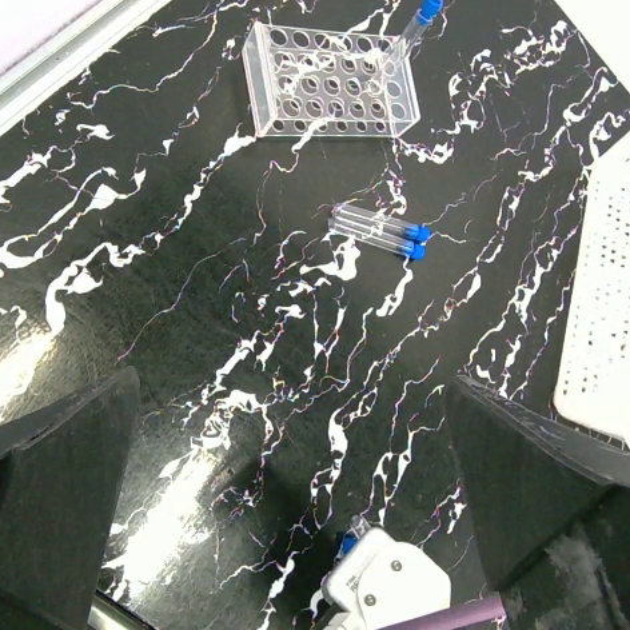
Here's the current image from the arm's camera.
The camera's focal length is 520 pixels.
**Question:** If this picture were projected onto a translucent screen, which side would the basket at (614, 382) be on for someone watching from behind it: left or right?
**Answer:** Left

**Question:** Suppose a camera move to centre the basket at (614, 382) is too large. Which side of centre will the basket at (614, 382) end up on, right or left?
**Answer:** Left

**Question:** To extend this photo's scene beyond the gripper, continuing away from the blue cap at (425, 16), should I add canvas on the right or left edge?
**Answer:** Left

